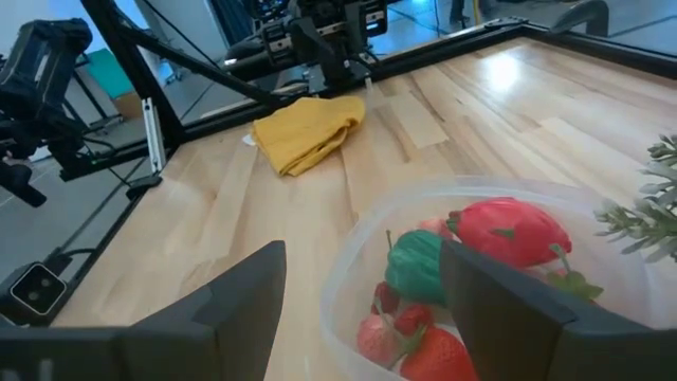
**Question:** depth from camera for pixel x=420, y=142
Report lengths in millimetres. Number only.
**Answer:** 441

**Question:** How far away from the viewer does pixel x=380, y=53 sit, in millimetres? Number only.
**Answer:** 754

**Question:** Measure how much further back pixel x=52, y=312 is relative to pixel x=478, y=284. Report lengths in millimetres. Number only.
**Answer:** 276

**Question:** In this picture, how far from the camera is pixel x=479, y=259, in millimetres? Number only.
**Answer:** 91

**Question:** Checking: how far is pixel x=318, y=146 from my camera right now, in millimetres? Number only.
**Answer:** 475

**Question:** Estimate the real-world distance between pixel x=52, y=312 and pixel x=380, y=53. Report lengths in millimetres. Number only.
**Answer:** 705

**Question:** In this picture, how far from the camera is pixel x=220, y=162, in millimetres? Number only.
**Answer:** 578

